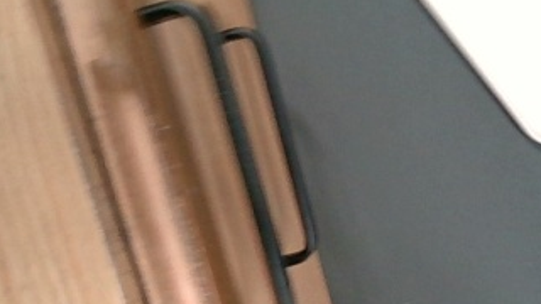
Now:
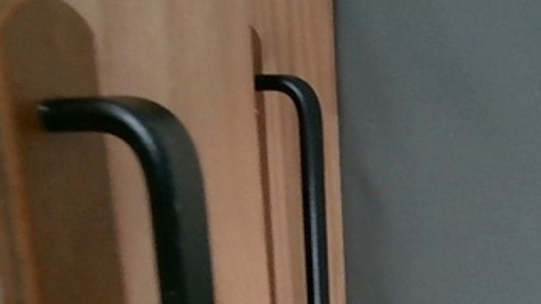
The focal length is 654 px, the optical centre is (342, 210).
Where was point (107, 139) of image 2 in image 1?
[163, 46]
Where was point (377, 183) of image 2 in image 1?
[305, 116]
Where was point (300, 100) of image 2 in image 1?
[247, 42]
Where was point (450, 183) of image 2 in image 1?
[355, 102]
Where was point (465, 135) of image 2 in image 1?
[357, 66]
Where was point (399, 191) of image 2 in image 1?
[322, 118]
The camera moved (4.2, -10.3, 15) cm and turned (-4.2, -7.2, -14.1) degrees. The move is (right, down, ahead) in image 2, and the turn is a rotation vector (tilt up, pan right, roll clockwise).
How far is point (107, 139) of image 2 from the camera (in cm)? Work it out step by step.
In image 1: (163, 46)
Lens distortion: small
Corrected for the turn = (163, 46) rotated by (4.2, 7.2, 14.1) degrees = (296, -30)
Shift in x = 296 - 107 = 189 px
Pixels from centre = 296 - 342 = -46 px
Depth = (focal length × move right - pixels from centre × move ahead) / shift = (654 × 4.2 - (-46) × 15) / 189 = (2746.8 - (-690)) / 189 = 3436.8 / 189 = 18.2 cm
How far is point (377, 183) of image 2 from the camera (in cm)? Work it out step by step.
In image 1: (305, 116)
Lens distortion: small
Corrected for the turn = (305, 116) rotated by (4.2, 7.2, 14.1) degrees = (417, 70)
Shift in y = 70 - 183 = -113 px
Pixels from centre = 70 - 210 = -140 px
Depth = (focal length × move down - pixels from centre × move ahead) / shift = (654 × (-10.3) - (-140) × 15) / (-113) = (-6736.2 - (-2100)) / (-113) = -4636.2 / (-113) = 41.0 cm
